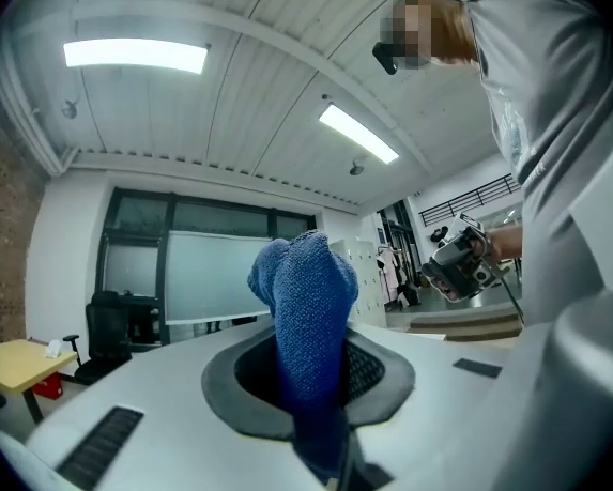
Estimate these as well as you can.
Operator: Please tell me the depth of the spot at pixel 223,199 as seen from the camera.
a: 1.5 metres
b: 4.4 metres
c: 0.8 metres
d: 2.5 metres
Robot: d: 2.5 metres
Operator: Which one is more in the foreground, the spot at pixel 374,245 or the spot at pixel 166,157?
a: the spot at pixel 374,245
b: the spot at pixel 166,157
Robot: b: the spot at pixel 166,157
Operator: Say which is nearer to the lens: the spot at pixel 328,198 or the spot at pixel 333,170.
a: the spot at pixel 333,170
b: the spot at pixel 328,198
Robot: a: the spot at pixel 333,170
Operator: please estimate depth for the spot at pixel 336,156
a: 2.3 metres
b: 1.4 metres
Robot: a: 2.3 metres
Operator: Estimate depth: the spot at pixel 358,189.
a: 2.2 metres
b: 3.3 metres
Robot: b: 3.3 metres
Operator: If you stretched a string from the spot at pixel 374,245 straight to the spot at pixel 333,170, how long would it be?
a: 1.4 metres
b: 2.5 metres
Robot: b: 2.5 metres
